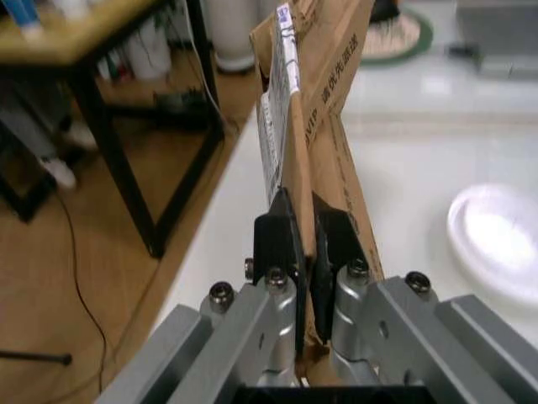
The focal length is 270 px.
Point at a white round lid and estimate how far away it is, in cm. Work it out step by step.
Position in the image: (492, 222)
Endpoints: (492, 184), (492, 291)
Size in the image = 291 - 184 = 107 px
Actual size ≈ 9.2 cm
Distance = focal length * actual size / size in the image = 270 * 9.2 / 107 = 23.2 cm
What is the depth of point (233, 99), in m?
2.001
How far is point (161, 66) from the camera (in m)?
2.309
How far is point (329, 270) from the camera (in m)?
0.093
